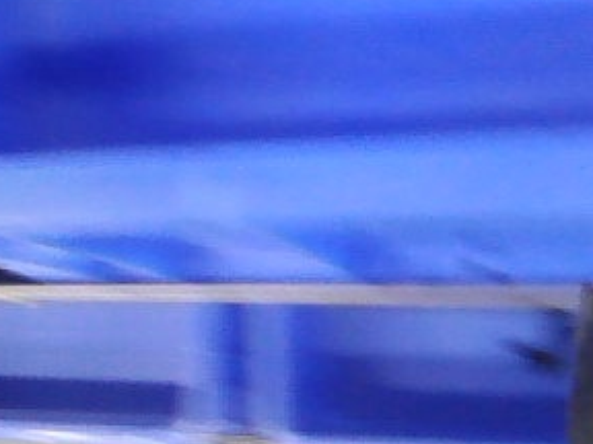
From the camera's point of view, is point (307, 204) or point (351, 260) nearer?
point (307, 204)

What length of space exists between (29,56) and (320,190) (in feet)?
0.73

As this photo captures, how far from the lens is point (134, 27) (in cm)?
38.6

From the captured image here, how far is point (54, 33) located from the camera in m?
0.39

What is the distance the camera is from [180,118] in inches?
14.98

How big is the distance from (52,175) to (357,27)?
188mm

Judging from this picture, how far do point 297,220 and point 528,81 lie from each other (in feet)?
0.59

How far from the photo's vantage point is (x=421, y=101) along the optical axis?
0.36 metres

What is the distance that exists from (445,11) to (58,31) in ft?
0.49

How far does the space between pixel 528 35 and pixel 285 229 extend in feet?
0.60

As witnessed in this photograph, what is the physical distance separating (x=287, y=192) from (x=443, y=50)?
0.18 m

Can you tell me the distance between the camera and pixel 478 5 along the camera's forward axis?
36.1cm

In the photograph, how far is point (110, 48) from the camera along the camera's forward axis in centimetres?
38.7

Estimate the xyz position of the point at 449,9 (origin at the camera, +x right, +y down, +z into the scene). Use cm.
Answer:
(5.5, -7.6, 36.3)

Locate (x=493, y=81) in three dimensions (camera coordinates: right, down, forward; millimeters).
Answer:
(68, -49, 355)

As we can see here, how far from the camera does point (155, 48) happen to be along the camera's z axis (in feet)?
1.26

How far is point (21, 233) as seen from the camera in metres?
0.21

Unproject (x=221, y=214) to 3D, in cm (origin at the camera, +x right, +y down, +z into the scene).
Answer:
(-1.5, -0.1, 19.8)

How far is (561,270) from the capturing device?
284mm
